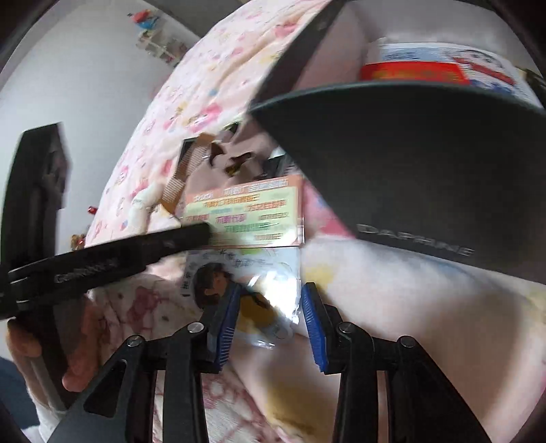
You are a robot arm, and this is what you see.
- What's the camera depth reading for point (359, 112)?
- 0.049 m.
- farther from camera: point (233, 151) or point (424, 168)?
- Point (233, 151).
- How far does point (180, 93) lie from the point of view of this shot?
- 0.512 m.
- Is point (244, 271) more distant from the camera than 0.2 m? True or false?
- False.
